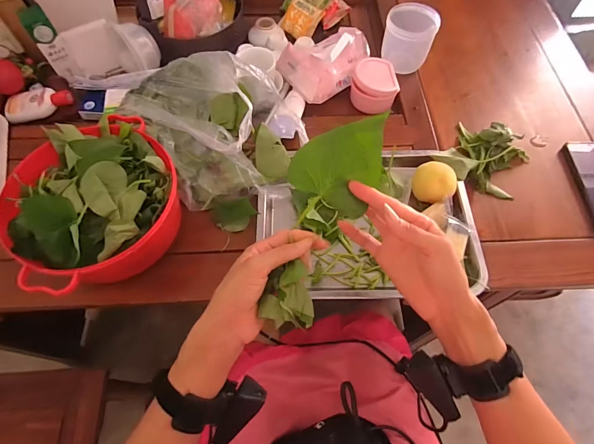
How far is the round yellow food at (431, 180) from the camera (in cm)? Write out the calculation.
Endpoints: (411, 183), (457, 182)
Physical span ≈ 6.8 cm
Apparent span = √((457 − 411)² + (183 − 182)²) = 46 px
Focal length ≈ 360 px
Distance from the camera = focal length × physical span ÷ apparent span = 360 × 6.8 ÷ 46 = 53.2 cm
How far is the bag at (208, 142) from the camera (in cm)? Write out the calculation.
Endpoints: (165, 65), (255, 191)
Physical span ≈ 23.4 cm
Apparent span = √((255 − 165)² + (191 − 65)²) = 155 px
Distance from the camera = focal length × physical span ÷ apparent span = 360 × 23.4 ÷ 155 = 54.3 cm
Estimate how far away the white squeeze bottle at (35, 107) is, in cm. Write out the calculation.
Endpoints: (4, 112), (73, 98)
Physical span ≈ 13.0 cm
Apparent span = √((73 − 4)² + (112 − 98)²) = 70 px
Distance from the camera = focal length × physical span ÷ apparent span = 360 × 13.0 ÷ 70 = 66.9 cm
